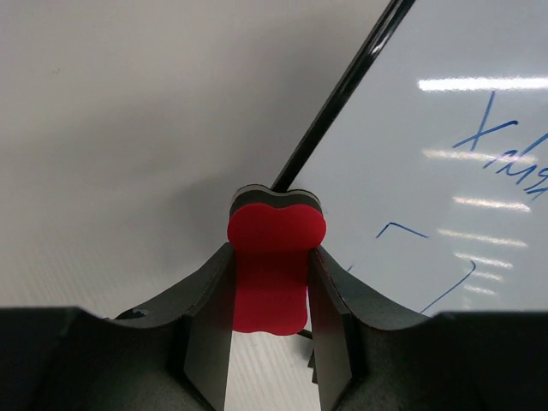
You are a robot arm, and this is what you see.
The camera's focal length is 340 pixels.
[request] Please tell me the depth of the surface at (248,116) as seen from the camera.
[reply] Roughly 21.6 centimeters
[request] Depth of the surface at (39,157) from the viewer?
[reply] Roughly 19.0 centimeters
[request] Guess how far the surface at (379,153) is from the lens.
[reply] Roughly 12.9 centimeters
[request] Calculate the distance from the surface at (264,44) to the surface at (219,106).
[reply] Roughly 5.2 centimeters
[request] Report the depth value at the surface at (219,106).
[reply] Roughly 21.2 centimeters
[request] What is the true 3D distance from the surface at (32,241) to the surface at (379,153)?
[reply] Roughly 19.3 centimeters
